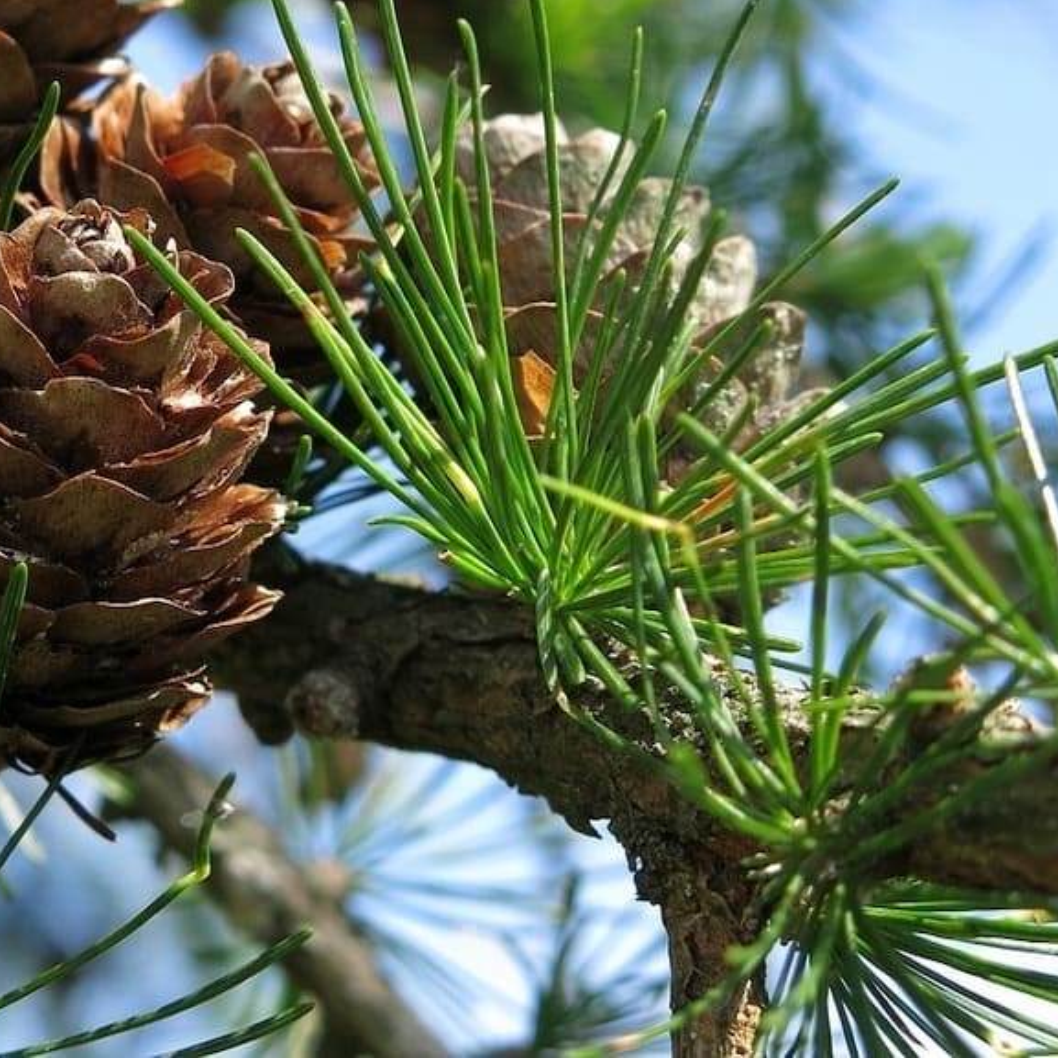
Q1. Estimate how far the mature brown cone at pixel x=52, y=490 lies from pixel x=459, y=683 in the physical scene. Give it in cm.
A1. 2.8 centimeters.

Q2. distance camera the mature brown cone at pixel x=52, y=490
Give it in cm.
A2. 16.2 centimeters.

Q3. camera to pixel x=459, y=683 distance pls
Give it in cm.
A3. 17.4 centimeters.

